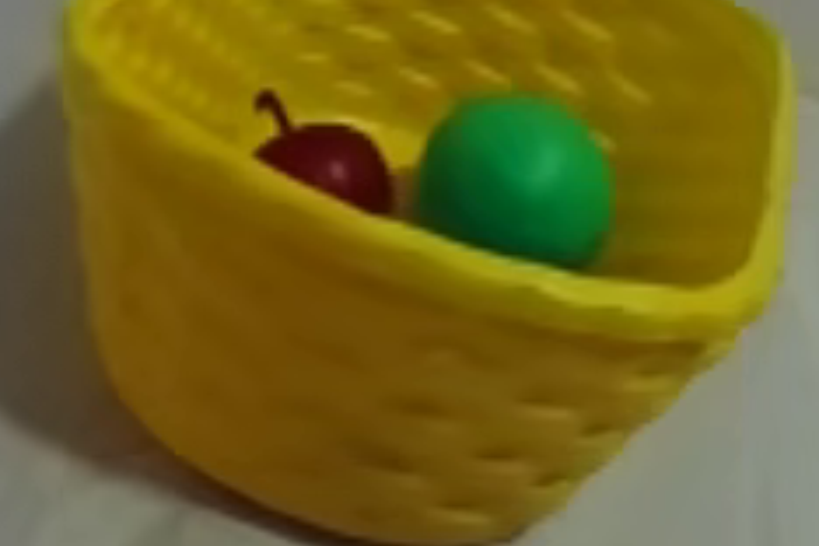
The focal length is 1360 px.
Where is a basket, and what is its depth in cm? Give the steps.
Position in the image: (390, 376)
Endpoints: (65, 62), (738, 331)
Size in the image = √((738 − 65)² + (331 − 62)²) = 725 px
True size ≈ 17.8 cm
Distance from the camera = focal length × true size / size in the image = 1360 × 17.8 / 725 = 33.4 cm
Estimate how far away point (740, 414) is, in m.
0.48
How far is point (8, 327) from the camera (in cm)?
39.7
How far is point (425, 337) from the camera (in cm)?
32.0
